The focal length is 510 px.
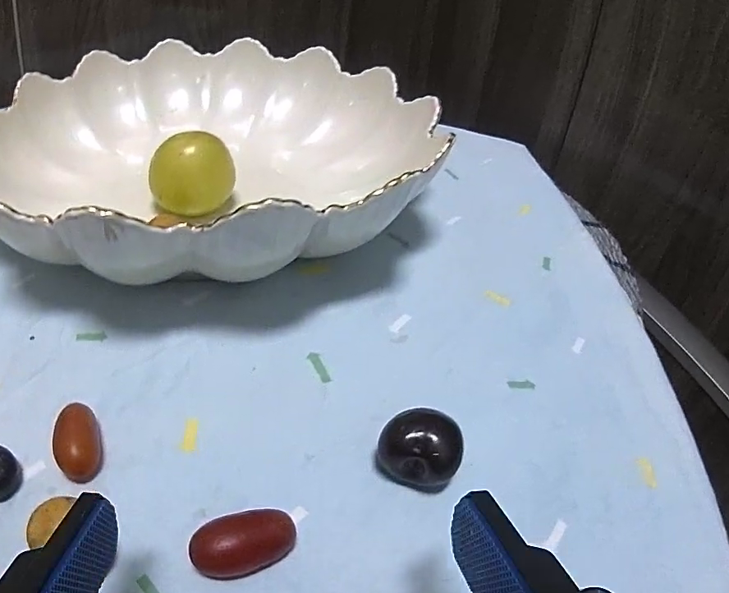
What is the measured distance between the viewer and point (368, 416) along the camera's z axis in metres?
0.19

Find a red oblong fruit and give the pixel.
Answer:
[244,542]

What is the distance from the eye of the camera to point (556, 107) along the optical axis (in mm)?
438

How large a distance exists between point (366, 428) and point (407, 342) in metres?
0.05

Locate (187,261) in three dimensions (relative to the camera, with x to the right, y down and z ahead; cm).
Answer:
(-6.8, -1.5, 19.0)

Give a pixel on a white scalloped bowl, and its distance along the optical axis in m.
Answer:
(80, 241), 0.165 m

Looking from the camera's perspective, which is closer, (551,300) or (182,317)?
(182,317)

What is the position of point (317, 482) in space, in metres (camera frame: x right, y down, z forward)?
(-0.015, 0.063, 0.164)

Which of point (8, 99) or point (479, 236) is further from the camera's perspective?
point (8, 99)

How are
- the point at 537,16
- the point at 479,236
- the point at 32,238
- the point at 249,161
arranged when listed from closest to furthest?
the point at 32,238 → the point at 479,236 → the point at 249,161 → the point at 537,16

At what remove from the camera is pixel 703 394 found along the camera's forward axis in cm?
37.0

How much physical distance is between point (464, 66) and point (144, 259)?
0.46 metres

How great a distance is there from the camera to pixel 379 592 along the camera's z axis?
0.14m

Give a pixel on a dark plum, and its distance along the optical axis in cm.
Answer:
(420, 448), 16.0 cm

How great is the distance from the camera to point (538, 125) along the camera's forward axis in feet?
1.52

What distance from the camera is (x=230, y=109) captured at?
0.36 m

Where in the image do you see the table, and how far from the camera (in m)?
[625, 383], 0.225 m

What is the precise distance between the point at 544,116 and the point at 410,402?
37.2 cm

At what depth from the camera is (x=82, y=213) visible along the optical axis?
0.15 meters

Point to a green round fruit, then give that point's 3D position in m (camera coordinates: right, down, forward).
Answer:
(192, 172), at (-0.086, -0.066, 0.246)

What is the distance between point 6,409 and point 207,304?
102 millimetres

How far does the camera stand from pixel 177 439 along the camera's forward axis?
0.17 meters
